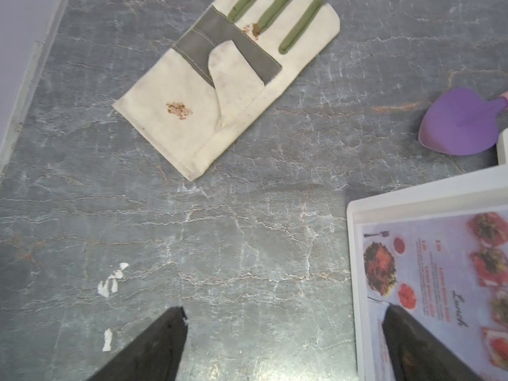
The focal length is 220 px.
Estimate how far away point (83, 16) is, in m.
0.281
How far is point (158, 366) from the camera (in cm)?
7.8
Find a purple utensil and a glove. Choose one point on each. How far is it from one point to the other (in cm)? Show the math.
Purple utensil: pixel (460, 128), depth ≈ 24.2 cm
Glove: pixel (234, 62), depth ≈ 25.8 cm
Gap across the image ≈ 26.1 cm
Depth gap = 25.8 - 24.2 = 1.6 cm
Straight-line distance = √(gap across the image² + depth gap²) = √(26.1² + 1.6²) = 26.1 cm
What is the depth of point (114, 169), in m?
0.249
